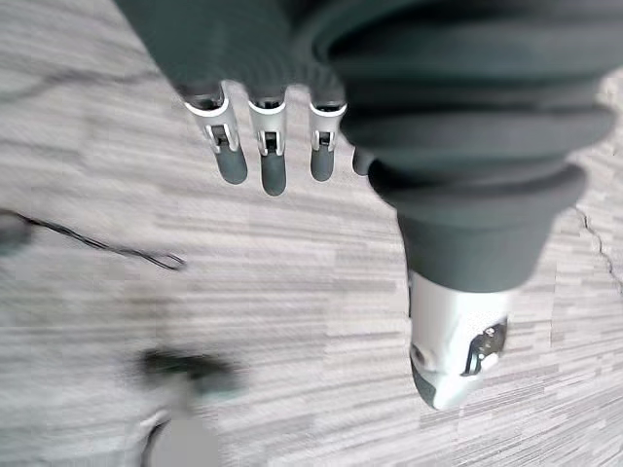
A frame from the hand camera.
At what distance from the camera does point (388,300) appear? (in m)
0.789 metres
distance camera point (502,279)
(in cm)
7.2 centimetres
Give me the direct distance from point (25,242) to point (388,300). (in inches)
29.1 inches
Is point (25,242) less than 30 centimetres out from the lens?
no
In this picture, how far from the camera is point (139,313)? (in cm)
52.4 centimetres
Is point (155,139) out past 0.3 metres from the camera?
yes
